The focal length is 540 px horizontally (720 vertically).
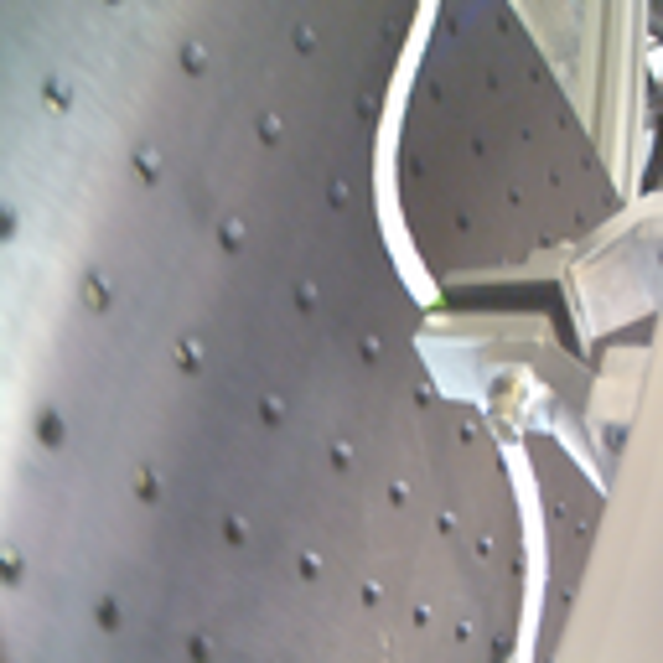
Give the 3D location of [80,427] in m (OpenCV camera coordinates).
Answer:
(-0.059, 0.018, 0.122)

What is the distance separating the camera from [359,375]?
16.8cm

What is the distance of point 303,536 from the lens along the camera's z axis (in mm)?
155

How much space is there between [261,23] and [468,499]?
0.14m

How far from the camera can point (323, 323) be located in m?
0.16

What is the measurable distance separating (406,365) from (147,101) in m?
0.10

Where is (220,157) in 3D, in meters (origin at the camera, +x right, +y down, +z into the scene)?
(-0.029, -0.035, 0.144)

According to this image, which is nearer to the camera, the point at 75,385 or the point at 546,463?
the point at 75,385

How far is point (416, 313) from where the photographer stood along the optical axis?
7.23 inches

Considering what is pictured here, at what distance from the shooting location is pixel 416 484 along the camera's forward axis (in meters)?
0.18

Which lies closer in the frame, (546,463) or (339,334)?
(339,334)

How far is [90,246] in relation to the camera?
0.12 m

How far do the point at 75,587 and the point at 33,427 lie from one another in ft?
0.10

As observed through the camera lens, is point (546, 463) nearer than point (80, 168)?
No

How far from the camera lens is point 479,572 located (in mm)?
200

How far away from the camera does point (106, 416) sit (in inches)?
4.93

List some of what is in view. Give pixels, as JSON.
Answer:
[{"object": "cable", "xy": [396, 183]}]
